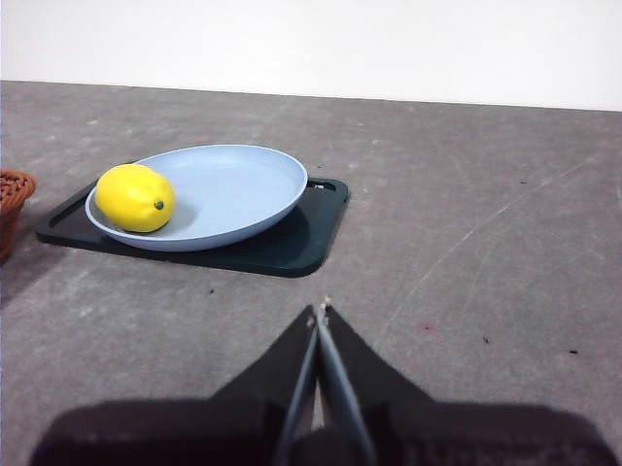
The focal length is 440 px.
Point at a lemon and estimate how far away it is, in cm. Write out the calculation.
Position in the image: (134, 196)
Edge pixels: (95, 198), (174, 198)
Span in pixels = 174 - 95 = 79 px
Real span ≈ 6.3 cm
Distance from the camera = focal length × real span / span in pixels = 440 × 6.3 / 79 = 35.1 cm
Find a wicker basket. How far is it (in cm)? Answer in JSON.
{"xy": [17, 183], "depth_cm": 34.6}
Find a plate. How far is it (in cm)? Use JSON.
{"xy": [236, 189], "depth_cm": 45.0}
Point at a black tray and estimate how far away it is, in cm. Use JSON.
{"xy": [293, 248], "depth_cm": 36.9}
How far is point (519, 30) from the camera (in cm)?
65.4
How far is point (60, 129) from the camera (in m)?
0.637
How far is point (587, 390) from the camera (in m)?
0.253
